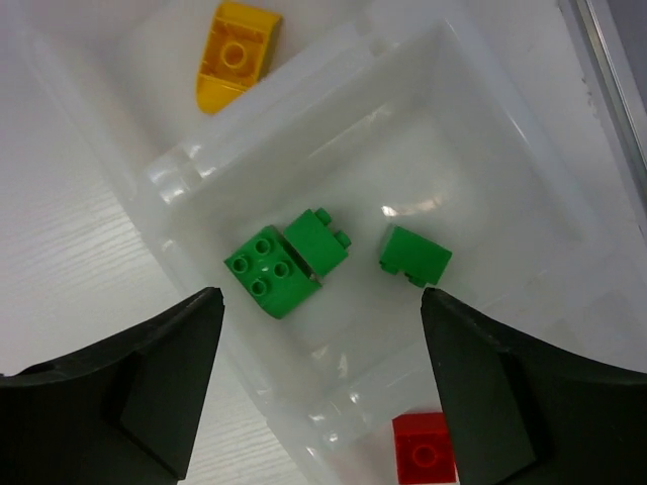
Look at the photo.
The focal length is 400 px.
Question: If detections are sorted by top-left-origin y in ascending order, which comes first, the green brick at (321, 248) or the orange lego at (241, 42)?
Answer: the orange lego

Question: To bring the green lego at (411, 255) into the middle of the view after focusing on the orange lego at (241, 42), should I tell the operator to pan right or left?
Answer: right

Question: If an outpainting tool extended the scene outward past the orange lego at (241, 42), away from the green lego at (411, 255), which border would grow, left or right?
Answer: left

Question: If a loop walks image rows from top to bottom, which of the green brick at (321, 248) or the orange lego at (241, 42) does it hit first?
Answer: the orange lego

